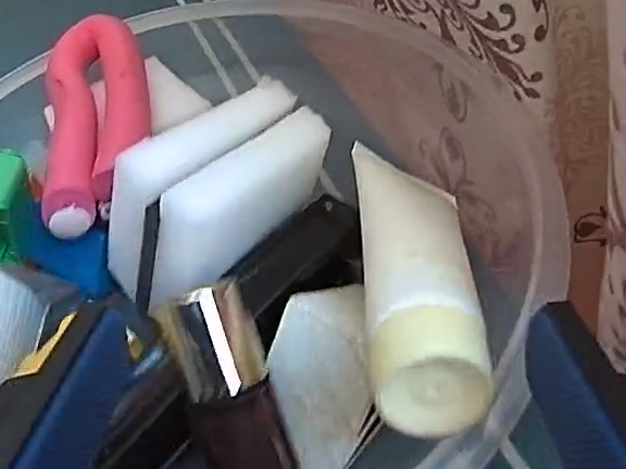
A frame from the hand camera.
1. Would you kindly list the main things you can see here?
I can see a clear tub holding a bent pink rod, white sponge-like blocks, a cream tube, a dark bottle with a shiny gold cap, and some black, blue and green items, with a patterned curtain behind.
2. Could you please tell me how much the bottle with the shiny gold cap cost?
Sorry, the photo can't show that.
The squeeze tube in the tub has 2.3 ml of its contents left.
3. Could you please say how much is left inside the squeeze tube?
2.3 ml
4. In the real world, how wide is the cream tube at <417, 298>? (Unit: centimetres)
2.3 centimetres
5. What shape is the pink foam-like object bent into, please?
It is bent into a narrow upside-down U.
